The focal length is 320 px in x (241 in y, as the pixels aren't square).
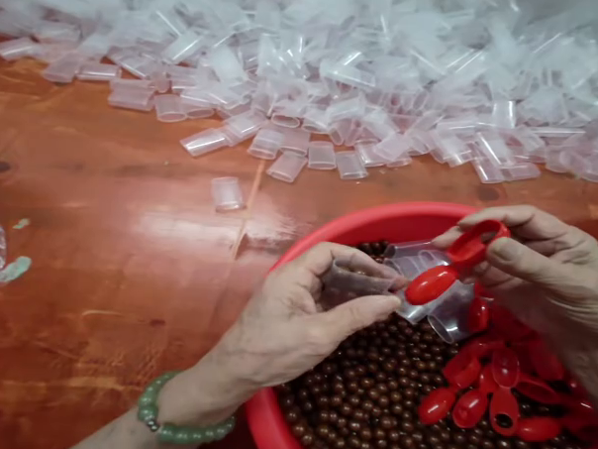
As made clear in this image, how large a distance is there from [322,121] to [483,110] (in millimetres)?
256

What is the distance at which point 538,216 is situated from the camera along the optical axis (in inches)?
6.93

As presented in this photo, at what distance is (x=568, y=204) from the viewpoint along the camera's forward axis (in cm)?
45.5

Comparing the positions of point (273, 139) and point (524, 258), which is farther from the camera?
point (273, 139)

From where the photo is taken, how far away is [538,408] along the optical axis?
10.23 inches

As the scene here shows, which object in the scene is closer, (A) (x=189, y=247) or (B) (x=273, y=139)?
(A) (x=189, y=247)

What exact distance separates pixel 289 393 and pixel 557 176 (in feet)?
1.809

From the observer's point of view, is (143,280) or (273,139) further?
(273,139)

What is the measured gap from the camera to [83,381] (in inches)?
12.23

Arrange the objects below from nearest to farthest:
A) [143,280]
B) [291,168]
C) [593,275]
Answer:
[593,275], [143,280], [291,168]

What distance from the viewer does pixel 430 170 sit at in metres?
0.459

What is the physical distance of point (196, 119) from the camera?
45.7 centimetres

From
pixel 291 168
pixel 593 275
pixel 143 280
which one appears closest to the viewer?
pixel 593 275

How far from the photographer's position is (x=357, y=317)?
0.174 m

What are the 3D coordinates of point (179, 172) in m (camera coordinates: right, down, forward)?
(-0.153, -0.088, 0.416)

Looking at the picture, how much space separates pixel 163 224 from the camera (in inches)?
15.11

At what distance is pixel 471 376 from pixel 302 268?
0.207m

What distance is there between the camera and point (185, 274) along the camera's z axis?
36.1 centimetres

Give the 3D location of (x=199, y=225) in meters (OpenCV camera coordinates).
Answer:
(-0.119, 0.001, 0.387)

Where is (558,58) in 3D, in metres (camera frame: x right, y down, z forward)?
(0.413, -0.350, 0.489)

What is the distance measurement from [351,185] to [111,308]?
338mm

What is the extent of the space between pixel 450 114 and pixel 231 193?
1.181 feet

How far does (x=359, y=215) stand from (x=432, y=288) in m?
0.117
